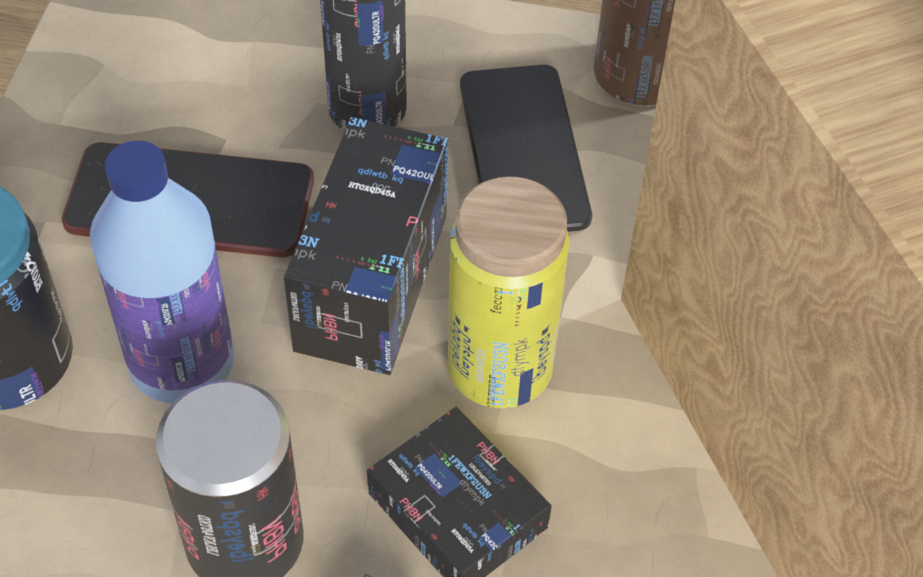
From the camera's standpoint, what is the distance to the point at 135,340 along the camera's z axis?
869 millimetres

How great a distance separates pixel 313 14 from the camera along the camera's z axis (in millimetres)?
1106

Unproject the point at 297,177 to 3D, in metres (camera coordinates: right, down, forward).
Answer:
(-0.107, -0.072, 1.009)

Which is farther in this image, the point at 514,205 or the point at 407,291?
the point at 407,291

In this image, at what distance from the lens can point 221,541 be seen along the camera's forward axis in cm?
79.4

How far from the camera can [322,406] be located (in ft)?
3.017

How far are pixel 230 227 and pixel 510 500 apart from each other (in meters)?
0.267

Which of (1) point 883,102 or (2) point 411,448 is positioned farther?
(2) point 411,448

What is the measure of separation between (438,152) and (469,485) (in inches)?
8.06

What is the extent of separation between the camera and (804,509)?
799 mm

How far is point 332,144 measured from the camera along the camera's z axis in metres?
1.036

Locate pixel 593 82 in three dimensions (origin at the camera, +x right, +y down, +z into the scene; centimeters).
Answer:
(9.2, -14.2, 107.4)

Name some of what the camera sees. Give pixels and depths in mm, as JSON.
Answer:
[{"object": "can", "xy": [231, 480], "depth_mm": 753}, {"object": "bottle", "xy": [161, 276], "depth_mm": 815}]

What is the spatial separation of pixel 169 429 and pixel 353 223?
188 mm

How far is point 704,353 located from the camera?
0.864 m

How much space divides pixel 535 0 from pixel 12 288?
1603mm

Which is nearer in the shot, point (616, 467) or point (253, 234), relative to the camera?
point (616, 467)

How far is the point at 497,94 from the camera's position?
1054mm
